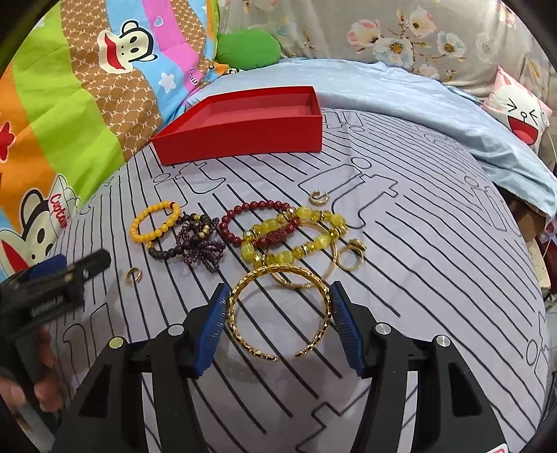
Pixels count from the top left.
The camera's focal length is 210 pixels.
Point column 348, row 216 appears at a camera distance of 184 mm.
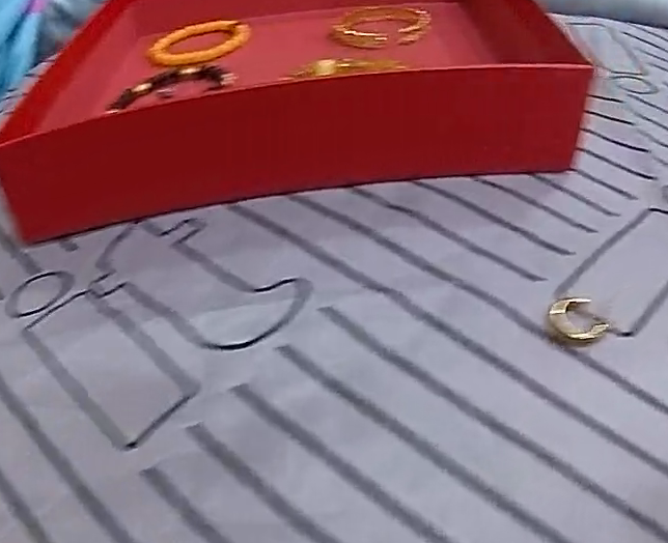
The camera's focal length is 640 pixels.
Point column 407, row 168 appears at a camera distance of 252 mm.
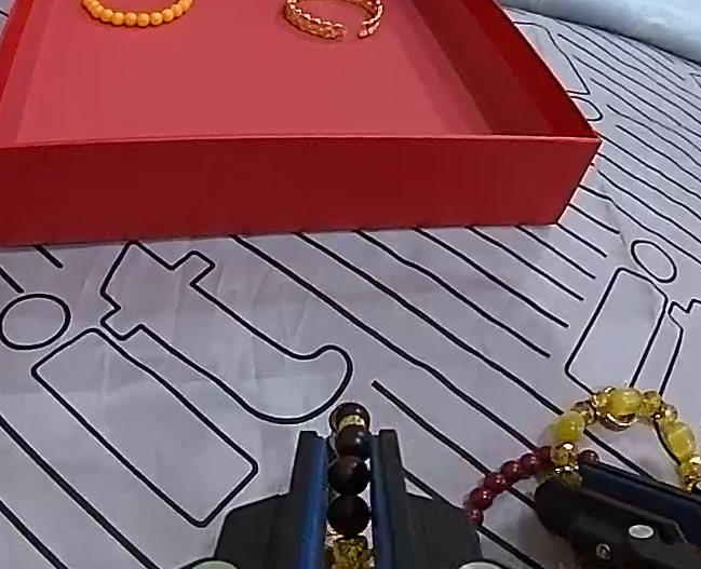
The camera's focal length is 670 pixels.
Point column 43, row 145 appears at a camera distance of 195 mm.
